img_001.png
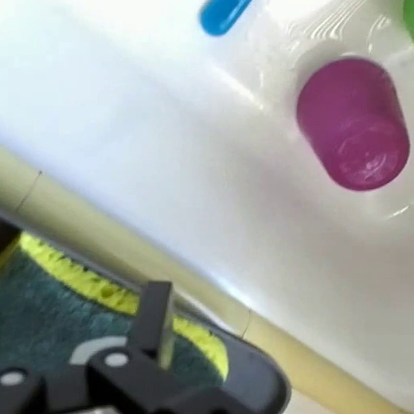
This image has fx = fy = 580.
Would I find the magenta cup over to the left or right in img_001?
right
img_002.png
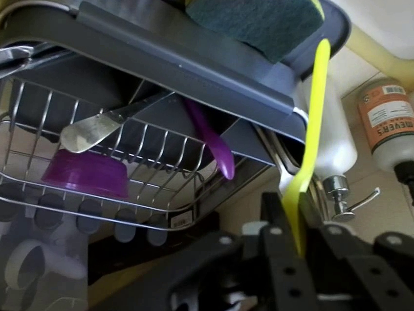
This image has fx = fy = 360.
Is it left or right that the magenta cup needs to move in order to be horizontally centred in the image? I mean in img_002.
right
